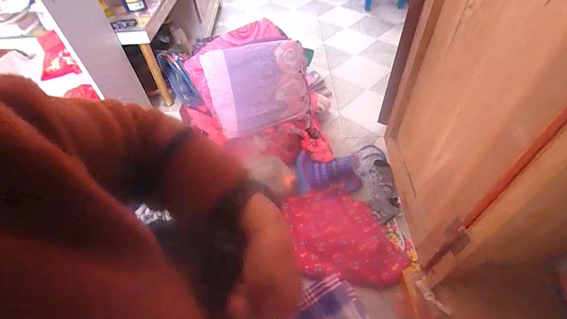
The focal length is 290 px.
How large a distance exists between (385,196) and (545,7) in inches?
26.09

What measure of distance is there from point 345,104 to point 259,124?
45.7 cm

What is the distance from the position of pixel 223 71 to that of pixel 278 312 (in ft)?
2.562

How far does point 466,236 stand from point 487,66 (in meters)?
0.260

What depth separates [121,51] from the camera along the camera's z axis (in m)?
0.893

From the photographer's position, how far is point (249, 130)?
1024 mm

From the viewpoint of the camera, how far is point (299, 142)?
1.047 meters

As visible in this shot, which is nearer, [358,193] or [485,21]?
[485,21]

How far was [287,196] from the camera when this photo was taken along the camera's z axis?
0.900 metres

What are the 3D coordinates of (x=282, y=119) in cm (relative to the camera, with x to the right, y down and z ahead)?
(-0.5, -14.5, 103.3)

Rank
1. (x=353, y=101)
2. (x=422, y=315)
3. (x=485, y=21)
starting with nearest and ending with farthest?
1. (x=485, y=21)
2. (x=422, y=315)
3. (x=353, y=101)

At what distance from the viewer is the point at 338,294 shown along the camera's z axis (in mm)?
725

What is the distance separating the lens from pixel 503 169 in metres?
0.349

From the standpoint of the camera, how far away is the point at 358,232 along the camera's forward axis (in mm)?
803

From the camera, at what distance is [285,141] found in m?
1.036

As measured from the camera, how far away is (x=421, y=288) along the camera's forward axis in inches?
22.70

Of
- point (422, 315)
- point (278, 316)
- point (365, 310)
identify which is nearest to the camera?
point (278, 316)

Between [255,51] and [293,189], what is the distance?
0.480m

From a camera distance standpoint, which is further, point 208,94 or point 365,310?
point 208,94

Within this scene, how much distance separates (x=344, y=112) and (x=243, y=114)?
1.550 ft

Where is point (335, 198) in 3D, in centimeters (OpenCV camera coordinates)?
(16.3, 12.3, 89.9)

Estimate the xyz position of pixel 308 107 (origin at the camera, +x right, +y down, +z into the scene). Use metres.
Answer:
(0.092, -0.193, 1.073)

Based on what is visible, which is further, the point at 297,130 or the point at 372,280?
the point at 297,130
